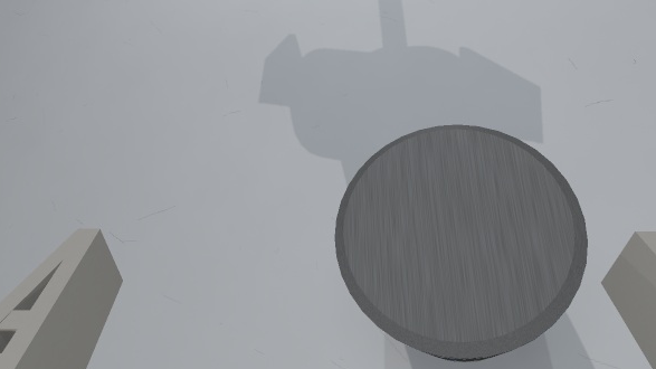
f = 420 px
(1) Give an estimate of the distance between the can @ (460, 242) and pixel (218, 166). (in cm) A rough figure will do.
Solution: The distance is about 21 cm.
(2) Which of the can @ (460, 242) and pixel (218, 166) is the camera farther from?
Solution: Pixel (218, 166), it's more distant.
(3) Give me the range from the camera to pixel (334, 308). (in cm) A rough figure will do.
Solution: About 24 cm from the camera.
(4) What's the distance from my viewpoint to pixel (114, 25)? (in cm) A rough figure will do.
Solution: Its depth is about 40 cm.
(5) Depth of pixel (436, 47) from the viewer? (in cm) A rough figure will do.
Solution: Maybe 29 cm.
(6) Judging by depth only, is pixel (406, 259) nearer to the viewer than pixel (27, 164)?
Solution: Yes.
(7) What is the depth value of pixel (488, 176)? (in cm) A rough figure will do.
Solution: About 13 cm from the camera.
